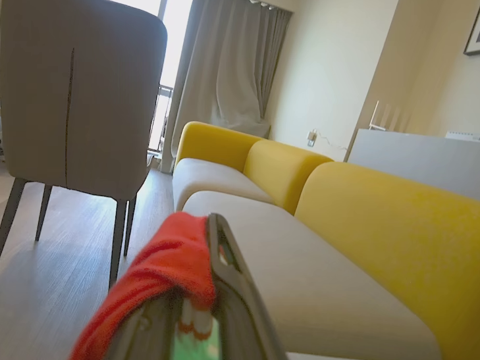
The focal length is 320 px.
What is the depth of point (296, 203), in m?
1.854
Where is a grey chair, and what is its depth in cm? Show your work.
Position in the image: (76, 80)
Edges: (3, 138), (146, 148)
Size in the image = √((146 − 3)² + (148 − 138)²) = 143 px
True size ≈ 38.5 cm
Distance from the camera = focal length × true size / size in the image = 320 × 38.5 / 143 = 86.2 cm
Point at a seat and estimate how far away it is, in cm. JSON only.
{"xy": [313, 291], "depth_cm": 78.1}
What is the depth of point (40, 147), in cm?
87.1
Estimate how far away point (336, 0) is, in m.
2.705
